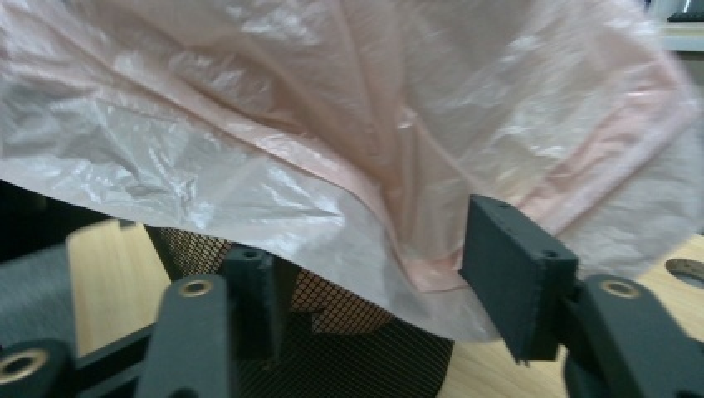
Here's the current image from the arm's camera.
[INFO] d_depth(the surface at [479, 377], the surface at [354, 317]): 0.091 meters
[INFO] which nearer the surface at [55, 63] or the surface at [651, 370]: The surface at [651, 370]
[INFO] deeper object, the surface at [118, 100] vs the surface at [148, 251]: The surface at [148, 251]
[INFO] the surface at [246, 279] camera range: 0.074 meters
